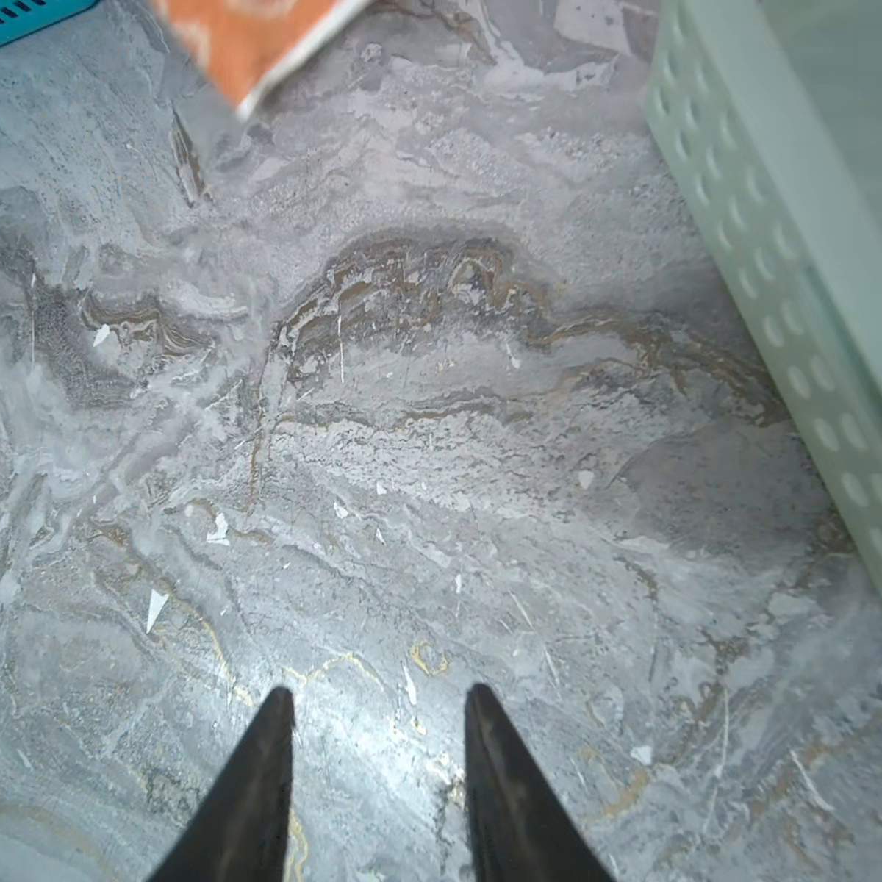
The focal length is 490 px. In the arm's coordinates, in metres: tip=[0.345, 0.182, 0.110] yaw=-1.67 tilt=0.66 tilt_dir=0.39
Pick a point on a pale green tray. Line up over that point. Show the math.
Pale green tray: at (879, 298)
Spot straight below the gripper: (462, 604)
Error right in the image ≈ 0.088 m
Error up in the image ≈ 0.070 m
Image right, in the arm's axes = (cos(yaw), sin(yaw)) = (cos(-1.67), sin(-1.67)) = (-0.099, -0.995)
Image up, in the arm's axes = (-sin(yaw), cos(yaw)) = (0.995, -0.099)
Move = error right * image right + error up * image up = 0.088 * (-0.099, -0.995) + 0.070 * (0.995, -0.099) = (0.061, -0.094) m
New position = tip + move = (0.345, 0.182) + (0.061, -0.094) = (0.406, 0.088) m
Length of the move = sqrt(0.061^2 + (-0.094)^2) = 0.112 m
Lined up to begin with (within 0.02 m)? 0.112 >= 0.02, so no
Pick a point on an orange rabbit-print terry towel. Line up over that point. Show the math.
Orange rabbit-print terry towel: at (247, 41)
Spot straight below the gripper: (462, 604)
Error right in the image ≈ -0.096 m
Error up in the image ≈ 0.239 m
Image right, in the arm's axes = (cos(yaw), sin(yaw)) = (cos(-1.67), sin(-1.67)) = (-0.099, -0.995)
Image up, in the arm's axes = (-sin(yaw), cos(yaw)) = (0.995, -0.099)
Move = error right * image right + error up * image up = -0.096 * (-0.099, -0.995) + 0.239 * (0.995, -0.099) = (0.247, 0.072) m
New position = tip + move = (0.345, 0.182) + (0.247, 0.072) = (0.592, 0.254) m
Length of the move = sqrt(0.247^2 + 0.072^2) = 0.257 m
Lined up to begin with (within 0.02 m)? 0.257 >= 0.02, so no
